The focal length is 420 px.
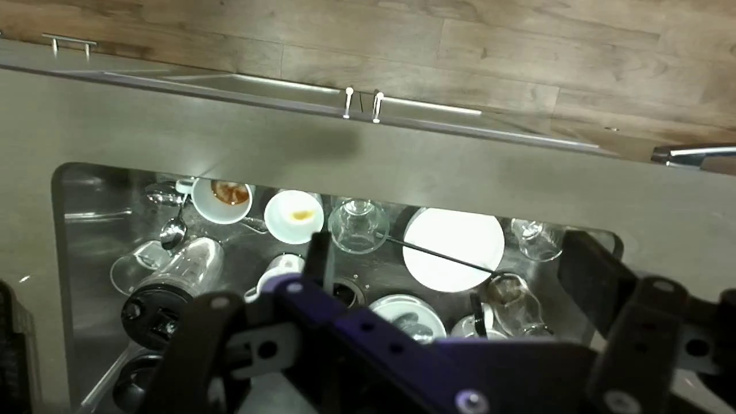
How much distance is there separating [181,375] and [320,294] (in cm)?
4.0

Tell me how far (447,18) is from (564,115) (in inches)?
21.54

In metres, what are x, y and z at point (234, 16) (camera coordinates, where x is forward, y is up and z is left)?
(1.375, 0.623, 0.443)

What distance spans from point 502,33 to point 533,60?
145mm

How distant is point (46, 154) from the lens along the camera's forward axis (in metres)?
0.49

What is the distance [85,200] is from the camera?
58.6 cm

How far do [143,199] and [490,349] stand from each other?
2.376 ft

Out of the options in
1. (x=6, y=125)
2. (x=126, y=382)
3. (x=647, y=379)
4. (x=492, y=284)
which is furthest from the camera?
(x=492, y=284)

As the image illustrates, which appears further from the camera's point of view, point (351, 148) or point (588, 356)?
point (351, 148)

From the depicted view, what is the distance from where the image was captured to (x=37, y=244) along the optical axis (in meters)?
0.53

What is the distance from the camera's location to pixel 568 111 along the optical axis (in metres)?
1.52

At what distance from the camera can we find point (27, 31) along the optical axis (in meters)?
1.35

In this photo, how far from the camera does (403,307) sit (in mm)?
766

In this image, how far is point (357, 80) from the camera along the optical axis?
57.34 inches

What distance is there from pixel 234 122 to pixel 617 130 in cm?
151.1

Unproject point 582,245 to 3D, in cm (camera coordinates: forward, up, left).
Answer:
(14.6, -1.3, -7.3)

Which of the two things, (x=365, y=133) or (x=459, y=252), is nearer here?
(x=365, y=133)

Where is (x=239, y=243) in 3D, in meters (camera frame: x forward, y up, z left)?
(0.746, -0.063, 0.232)

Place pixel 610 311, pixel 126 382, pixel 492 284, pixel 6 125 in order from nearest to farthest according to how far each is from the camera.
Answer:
pixel 610 311 < pixel 6 125 < pixel 126 382 < pixel 492 284

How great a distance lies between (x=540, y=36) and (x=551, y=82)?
6.31 inches

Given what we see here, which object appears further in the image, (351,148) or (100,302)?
(100,302)

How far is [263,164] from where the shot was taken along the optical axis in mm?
504

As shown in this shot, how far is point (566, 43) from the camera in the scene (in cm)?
144.5
